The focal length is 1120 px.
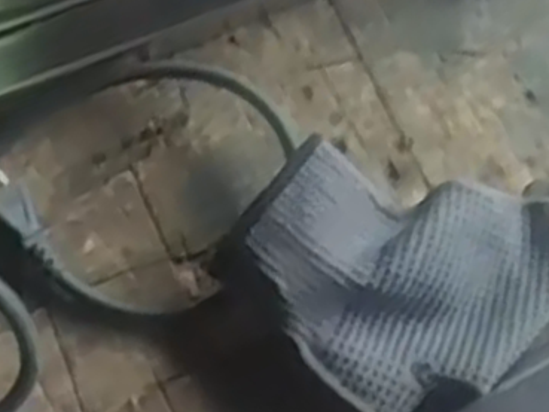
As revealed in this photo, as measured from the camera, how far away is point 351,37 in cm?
57.3

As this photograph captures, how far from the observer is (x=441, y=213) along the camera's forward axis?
0.505 metres

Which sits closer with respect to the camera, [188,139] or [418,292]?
[418,292]

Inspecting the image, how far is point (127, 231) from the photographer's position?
54.3 centimetres

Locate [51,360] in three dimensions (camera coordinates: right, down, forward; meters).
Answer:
(-0.105, 0.073, 0.525)

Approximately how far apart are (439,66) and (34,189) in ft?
0.700

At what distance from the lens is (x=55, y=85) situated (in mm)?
565

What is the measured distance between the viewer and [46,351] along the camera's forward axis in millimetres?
526

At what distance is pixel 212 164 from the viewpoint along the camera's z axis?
0.553m

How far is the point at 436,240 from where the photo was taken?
1.648 feet

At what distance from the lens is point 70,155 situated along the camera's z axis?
1.819ft

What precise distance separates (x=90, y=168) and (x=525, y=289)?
8.60 inches

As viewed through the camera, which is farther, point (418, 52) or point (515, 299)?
point (418, 52)

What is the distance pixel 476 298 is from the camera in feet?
1.663

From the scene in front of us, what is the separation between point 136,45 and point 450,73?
0.528 ft

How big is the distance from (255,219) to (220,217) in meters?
0.044

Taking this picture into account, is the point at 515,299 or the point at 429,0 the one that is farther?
the point at 429,0

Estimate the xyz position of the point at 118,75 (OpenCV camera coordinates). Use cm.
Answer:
(-7.9, -6.7, 56.5)

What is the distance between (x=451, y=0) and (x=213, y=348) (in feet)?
0.718

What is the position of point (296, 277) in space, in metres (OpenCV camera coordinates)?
(0.010, 0.032, 0.495)

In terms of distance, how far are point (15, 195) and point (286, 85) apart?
14.5cm
